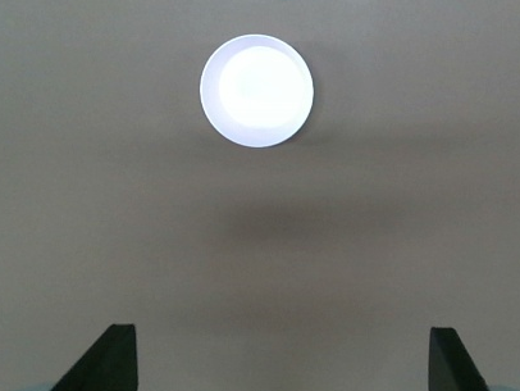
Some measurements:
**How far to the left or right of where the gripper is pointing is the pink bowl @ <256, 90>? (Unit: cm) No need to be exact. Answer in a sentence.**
The left/right displacement of the pink bowl @ <256, 90> relative to the tool tip is 6 cm to the left.

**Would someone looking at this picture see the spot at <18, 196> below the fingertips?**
No.

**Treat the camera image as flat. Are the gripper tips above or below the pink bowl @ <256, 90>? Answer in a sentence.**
The gripper tips appear below the pink bowl @ <256, 90> in the camera image.

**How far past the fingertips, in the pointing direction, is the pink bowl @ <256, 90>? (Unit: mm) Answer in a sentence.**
The axial distance from the jaws to the pink bowl @ <256, 90> is 412 mm.

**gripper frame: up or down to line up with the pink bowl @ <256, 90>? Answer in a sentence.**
In the gripper's frame, pointing straight at the pink bowl @ <256, 90> requires the gripper to move up.

